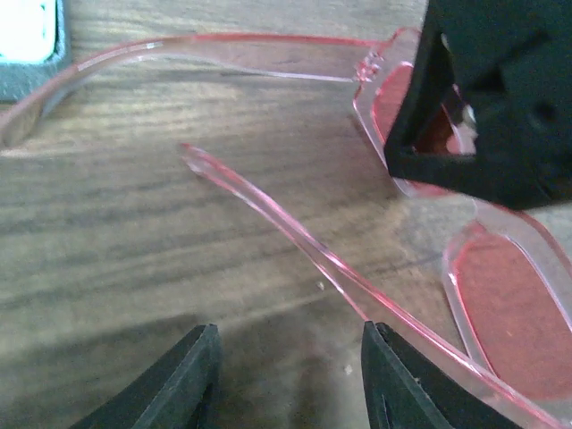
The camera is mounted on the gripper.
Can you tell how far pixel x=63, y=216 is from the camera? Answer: Relative to the camera, pixel x=63, y=216 sits at a depth of 4.1 inches.
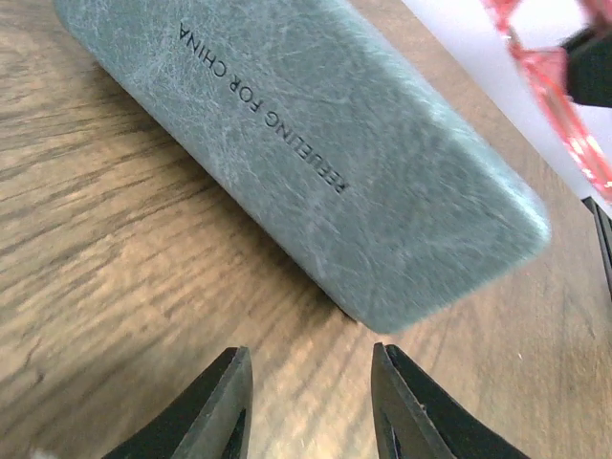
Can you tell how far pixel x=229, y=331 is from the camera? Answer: Relative to the camera, pixel x=229, y=331 sits at a depth of 4.8 inches.
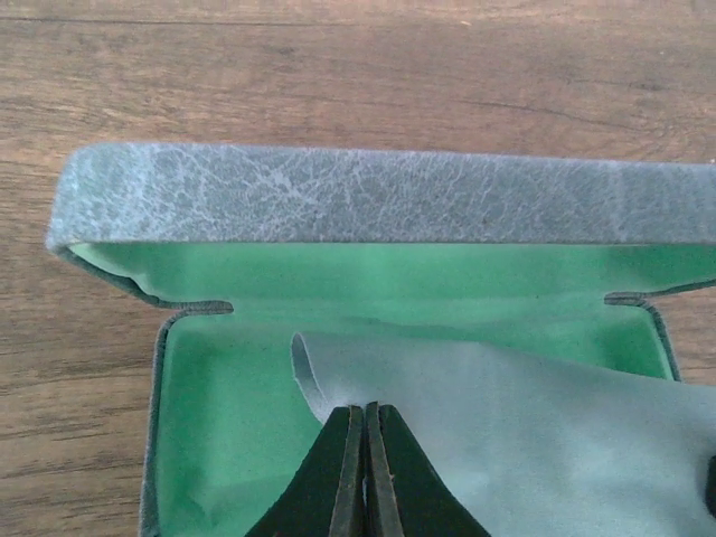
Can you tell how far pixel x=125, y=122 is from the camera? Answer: Relative to the camera, pixel x=125, y=122 sits at a depth of 6.3 inches.
